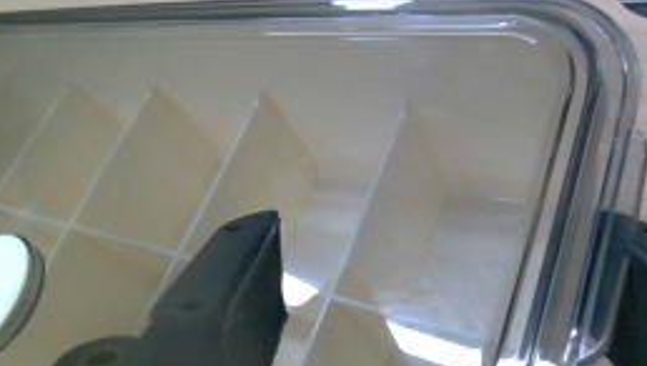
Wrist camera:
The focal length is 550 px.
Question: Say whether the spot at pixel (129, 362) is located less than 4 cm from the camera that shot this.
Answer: No.

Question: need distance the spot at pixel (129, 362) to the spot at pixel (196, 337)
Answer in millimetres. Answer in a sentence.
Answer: The actual distance between the spot at pixel (129, 362) and the spot at pixel (196, 337) is close to 8 mm.

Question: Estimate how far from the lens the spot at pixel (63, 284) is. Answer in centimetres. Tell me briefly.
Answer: The spot at pixel (63, 284) sits 20 cm from the camera.

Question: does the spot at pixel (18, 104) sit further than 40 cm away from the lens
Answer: No.

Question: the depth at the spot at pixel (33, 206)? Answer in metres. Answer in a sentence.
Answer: The distance from the camera to the spot at pixel (33, 206) is 0.24 m.

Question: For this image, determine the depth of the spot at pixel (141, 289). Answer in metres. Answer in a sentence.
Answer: In this image, the depth of the spot at pixel (141, 289) is roughly 0.22 m.

